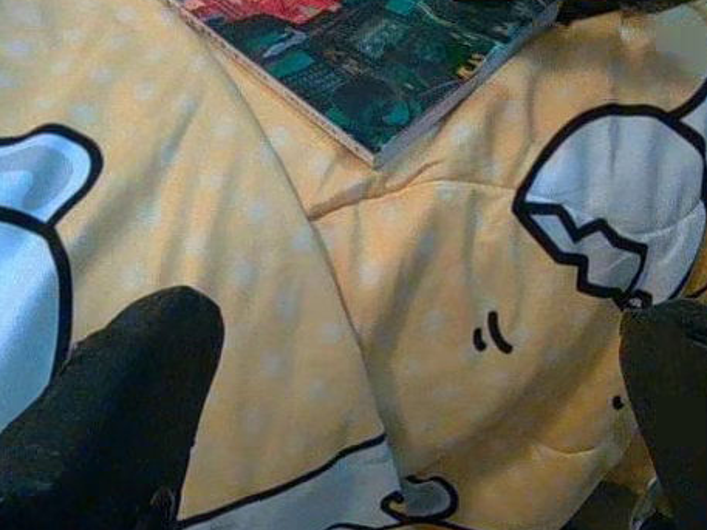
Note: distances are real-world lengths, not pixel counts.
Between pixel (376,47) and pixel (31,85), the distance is 17 cm.
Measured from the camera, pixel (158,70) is 32 cm away.
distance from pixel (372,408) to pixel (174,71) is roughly 20 cm
